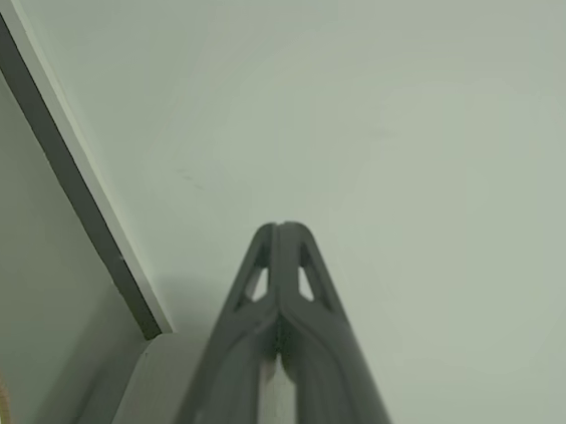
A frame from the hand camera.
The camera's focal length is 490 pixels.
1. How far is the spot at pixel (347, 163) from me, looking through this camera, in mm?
669 mm
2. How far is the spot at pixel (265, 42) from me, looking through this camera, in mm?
588 mm
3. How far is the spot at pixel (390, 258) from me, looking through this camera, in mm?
751 mm
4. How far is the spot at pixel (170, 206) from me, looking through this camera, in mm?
724 mm
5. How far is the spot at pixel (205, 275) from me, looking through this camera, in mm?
793 mm
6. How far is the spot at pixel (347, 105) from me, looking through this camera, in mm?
625 mm
